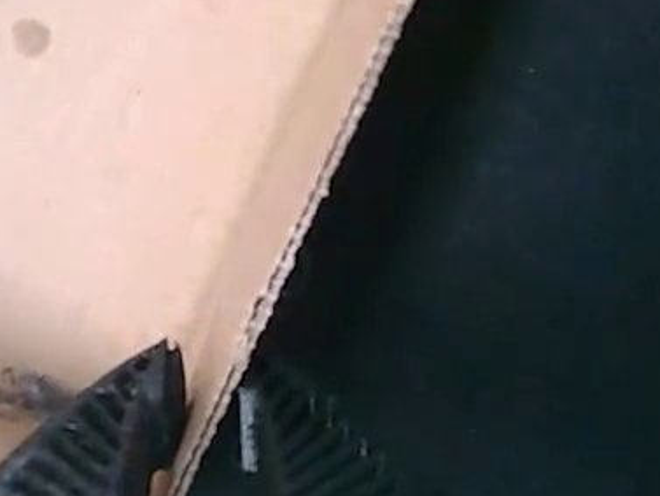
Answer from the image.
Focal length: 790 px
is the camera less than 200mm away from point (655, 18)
yes

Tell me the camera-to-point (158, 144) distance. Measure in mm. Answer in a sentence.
The distance from the camera to point (158, 144) is 142mm.

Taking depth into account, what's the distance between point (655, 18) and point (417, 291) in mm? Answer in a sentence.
distance from point (655, 18) to point (417, 291) is roughly 68mm

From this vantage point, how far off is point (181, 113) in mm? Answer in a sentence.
The camera is separated from point (181, 113) by 142mm.

